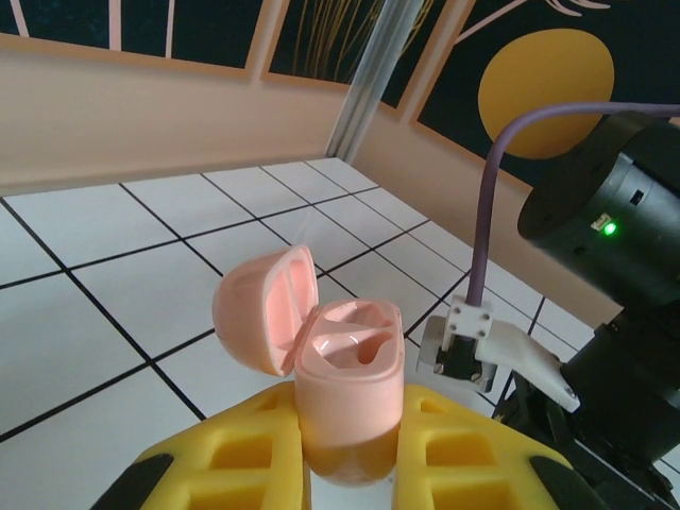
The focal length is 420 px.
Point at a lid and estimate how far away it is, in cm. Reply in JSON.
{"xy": [266, 300], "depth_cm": 7.3}
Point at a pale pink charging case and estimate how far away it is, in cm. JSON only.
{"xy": [343, 347], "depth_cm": 8.5}
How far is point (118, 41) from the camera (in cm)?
37.6
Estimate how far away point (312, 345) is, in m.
0.08
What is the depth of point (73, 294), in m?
0.28
